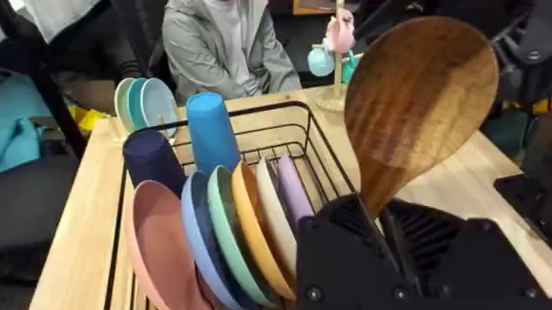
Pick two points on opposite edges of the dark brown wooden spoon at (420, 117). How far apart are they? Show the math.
Actual size ≈ 6.4 cm
Endpoints: (366, 53), (450, 153)
Size in the image = sqrt((450 - 366)^2 + (153 - 53)^2) = 131 px
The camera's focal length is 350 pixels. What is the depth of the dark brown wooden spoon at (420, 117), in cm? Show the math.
Distance from the camera = focal length * actual size / size in the image = 350 * 6.4 / 131 = 17.1 cm
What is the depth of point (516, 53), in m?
0.180
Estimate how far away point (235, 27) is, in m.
1.167
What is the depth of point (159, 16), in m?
1.471
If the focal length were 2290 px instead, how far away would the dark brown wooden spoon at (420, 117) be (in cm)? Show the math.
Distance from the camera = focal length * actual size / size in the image = 2290 * 6.4 / 131 = 111.9 cm
